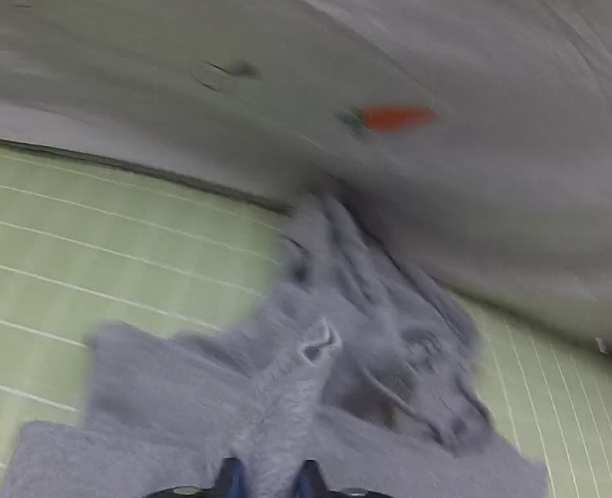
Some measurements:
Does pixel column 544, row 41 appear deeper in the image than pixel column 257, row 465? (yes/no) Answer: Yes.
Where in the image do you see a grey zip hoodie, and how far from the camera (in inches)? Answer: column 168, row 392, 10.0 inches
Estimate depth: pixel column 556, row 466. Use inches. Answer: About 14.4 inches.
